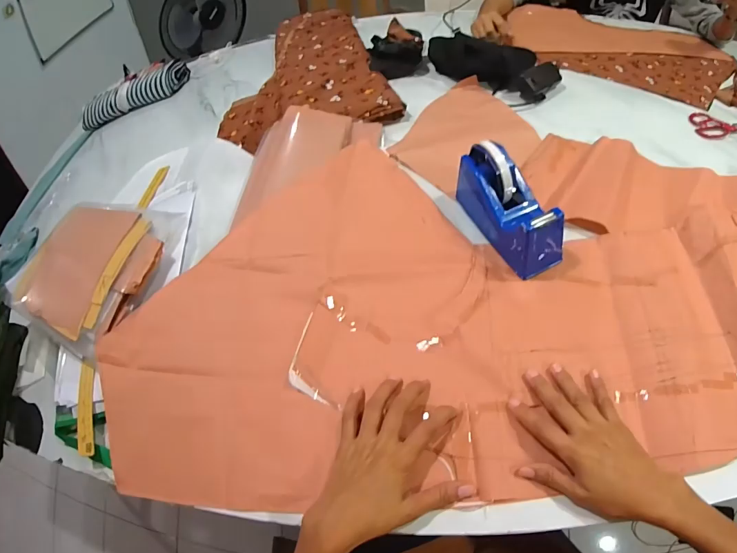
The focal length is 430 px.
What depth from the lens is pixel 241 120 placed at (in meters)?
0.829

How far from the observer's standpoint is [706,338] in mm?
348

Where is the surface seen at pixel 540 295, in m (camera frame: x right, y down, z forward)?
(0.188, 0.020, 0.441)

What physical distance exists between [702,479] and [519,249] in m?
0.315

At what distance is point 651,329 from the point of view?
0.375m

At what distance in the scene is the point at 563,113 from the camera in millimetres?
628

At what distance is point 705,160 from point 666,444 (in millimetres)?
499

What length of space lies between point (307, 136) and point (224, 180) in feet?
0.490

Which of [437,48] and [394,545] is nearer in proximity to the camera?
[394,545]

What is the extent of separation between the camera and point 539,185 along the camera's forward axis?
1.760 ft

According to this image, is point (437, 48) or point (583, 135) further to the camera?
point (437, 48)

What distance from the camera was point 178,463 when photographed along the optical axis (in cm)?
42.5

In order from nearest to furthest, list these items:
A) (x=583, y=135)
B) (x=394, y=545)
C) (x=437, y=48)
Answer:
(x=394, y=545) < (x=583, y=135) < (x=437, y=48)

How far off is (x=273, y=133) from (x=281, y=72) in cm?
28.4

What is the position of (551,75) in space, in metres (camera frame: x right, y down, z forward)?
(0.303, -0.372, 0.655)

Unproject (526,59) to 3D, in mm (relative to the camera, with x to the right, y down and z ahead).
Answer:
(276, -429, 707)

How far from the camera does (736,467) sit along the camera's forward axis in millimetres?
262

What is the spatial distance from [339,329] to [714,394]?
41.1 centimetres

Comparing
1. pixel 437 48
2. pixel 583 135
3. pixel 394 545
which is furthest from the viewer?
pixel 437 48

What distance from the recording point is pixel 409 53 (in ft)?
2.456

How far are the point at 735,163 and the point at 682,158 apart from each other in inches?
4.33

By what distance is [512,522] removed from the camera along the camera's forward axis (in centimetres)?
31.5
